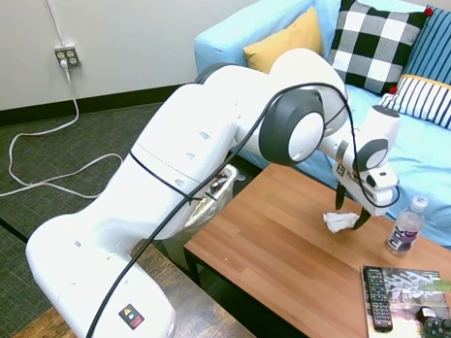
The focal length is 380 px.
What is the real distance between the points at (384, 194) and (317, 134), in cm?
49.7
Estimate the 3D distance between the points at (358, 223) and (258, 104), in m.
0.641
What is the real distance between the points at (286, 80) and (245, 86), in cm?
7.6
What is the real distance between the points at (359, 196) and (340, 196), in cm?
9.3
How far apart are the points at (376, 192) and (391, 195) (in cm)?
4.2
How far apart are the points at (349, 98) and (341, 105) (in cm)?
3.3
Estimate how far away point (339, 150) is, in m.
0.840
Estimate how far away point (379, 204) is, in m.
0.916
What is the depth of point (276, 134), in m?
0.472
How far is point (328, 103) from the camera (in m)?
0.582
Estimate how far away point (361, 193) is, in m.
0.975
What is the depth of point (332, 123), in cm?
62.9
